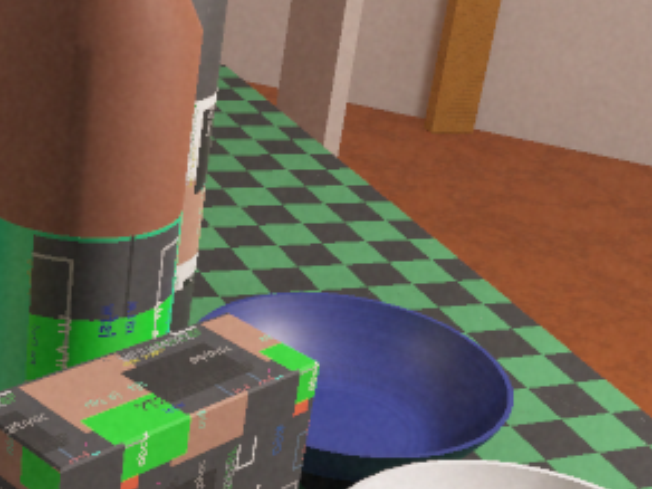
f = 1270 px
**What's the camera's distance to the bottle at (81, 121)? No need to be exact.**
around 0.49 meters

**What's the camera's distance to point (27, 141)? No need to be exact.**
around 0.49 meters

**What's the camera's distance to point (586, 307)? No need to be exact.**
around 2.62 meters

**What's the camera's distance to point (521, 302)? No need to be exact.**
around 2.59 meters

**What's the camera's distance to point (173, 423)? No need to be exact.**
around 0.33 meters

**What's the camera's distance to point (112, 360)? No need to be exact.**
around 0.36 meters

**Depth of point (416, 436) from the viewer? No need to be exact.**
around 0.70 meters

